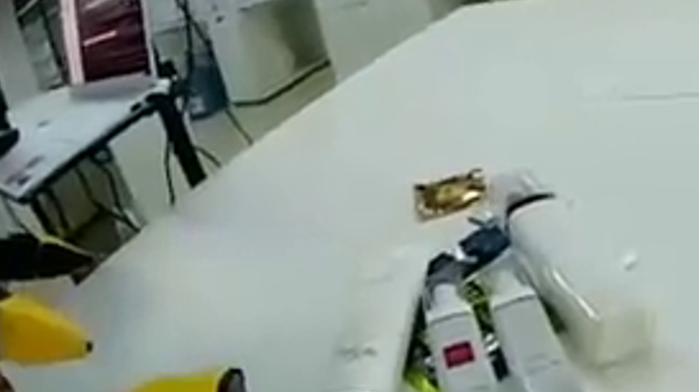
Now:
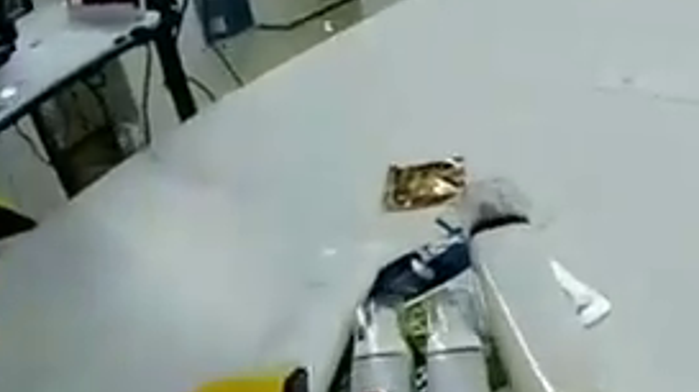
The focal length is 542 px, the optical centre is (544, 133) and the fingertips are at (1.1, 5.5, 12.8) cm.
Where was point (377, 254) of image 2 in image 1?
[423, 252]
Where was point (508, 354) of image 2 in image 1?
[558, 301]
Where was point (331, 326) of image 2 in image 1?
[399, 307]
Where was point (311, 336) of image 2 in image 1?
[381, 319]
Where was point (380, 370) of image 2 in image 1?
[452, 328]
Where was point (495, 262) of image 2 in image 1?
[532, 231]
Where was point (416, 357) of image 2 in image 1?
[479, 318]
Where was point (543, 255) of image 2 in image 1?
[574, 222]
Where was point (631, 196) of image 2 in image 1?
[636, 177]
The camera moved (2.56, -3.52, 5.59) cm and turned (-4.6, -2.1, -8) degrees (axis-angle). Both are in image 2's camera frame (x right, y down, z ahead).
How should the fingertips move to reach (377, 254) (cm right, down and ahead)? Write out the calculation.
Same point in image 1: (423, 252)
Lens distortion: small
Without the rotation = (423, 252) rotated by (4.6, 2.1, 8) degrees = (433, 190)
Disparity in y = 190 − 254 = -64 px
Pixels from centre = 190 − 133 = 57 px
Depth = (focal length × move down − pixels from centre × move ahead) ÷ disparity = (542 × (-3.52) − 57 × 5.59) ÷ (-64) = (-1907.84 − 318.63) ÷ (-64) = -2226.47 ÷ (-64) = 34.8 cm
Right of the camera ≈ -11.2 cm
Down from the camera ≈ 8.2 cm
Offset = (right, down, depth) − fingertips = (-11.2, 8.2, 34.8) − (1.1, 5.5, 12.8) = (-12.3, 2.7, 22.0) cm
If I closed now, would that point be between the fingertips? no
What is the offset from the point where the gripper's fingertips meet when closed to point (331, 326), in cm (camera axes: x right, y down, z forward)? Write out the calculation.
Same point in image 1: (399, 307)
Lens distortion: too large to triangulate
Depth by eye ≈ 26.4 cm
Right of the camera ≈ -11.5 cm
Down from the camera ≈ 10.5 cm
Offset = (right, down, depth) − fingertips = (-11.5, 10.5, 26.4) − (1.1, 5.5, 12.8) = (-12.6, 5.0, 13.6) cm
If I closed now, would that point be between the fingertips? no
